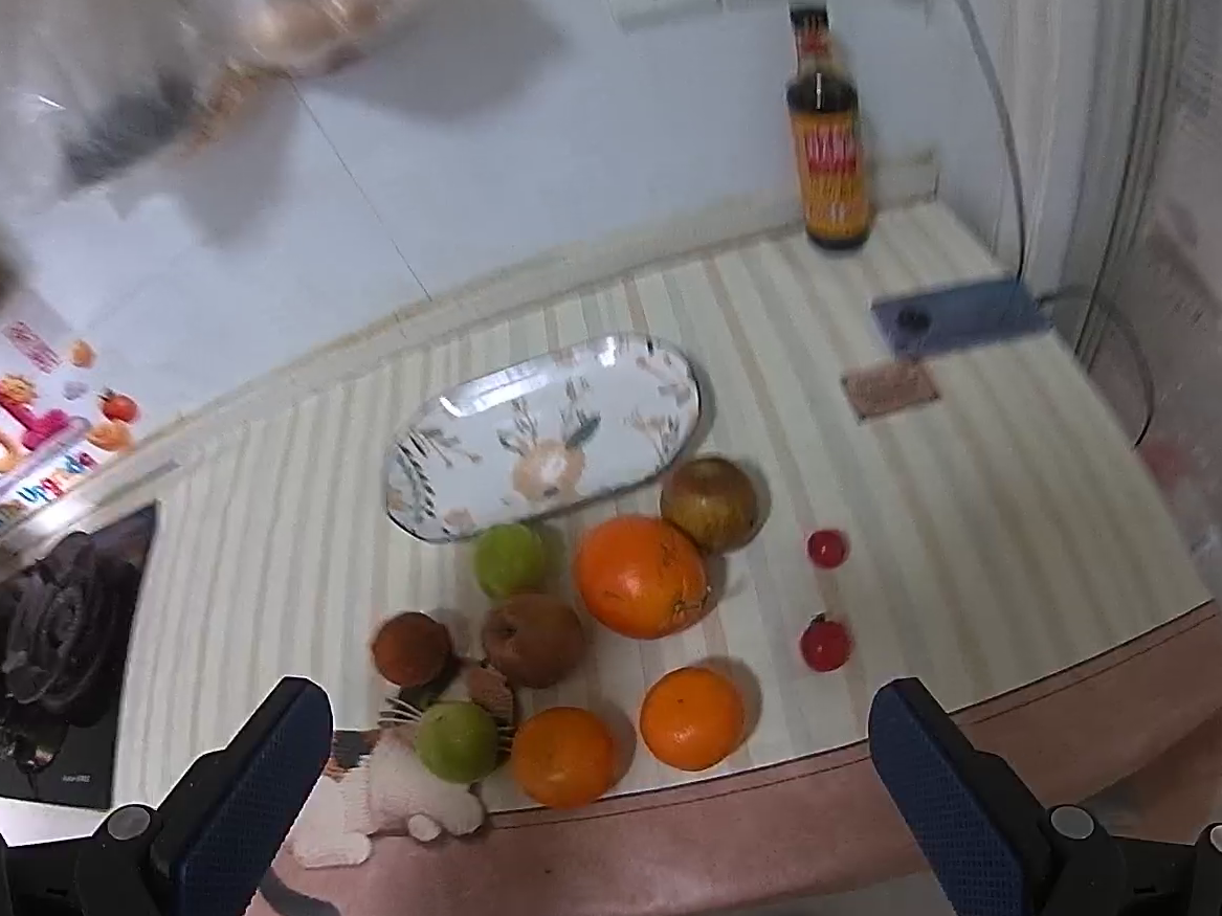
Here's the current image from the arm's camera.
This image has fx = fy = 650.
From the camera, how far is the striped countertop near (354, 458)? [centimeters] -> Approximately 61.6 cm.
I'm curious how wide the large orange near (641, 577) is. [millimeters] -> Approximately 86 mm.
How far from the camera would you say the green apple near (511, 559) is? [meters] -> Approximately 0.441 m.
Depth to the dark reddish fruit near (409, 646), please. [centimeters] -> Approximately 43.0 cm.
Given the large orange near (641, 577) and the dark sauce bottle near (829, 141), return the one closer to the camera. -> The large orange.
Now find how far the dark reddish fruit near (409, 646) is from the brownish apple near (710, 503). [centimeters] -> Approximately 22.7 cm.
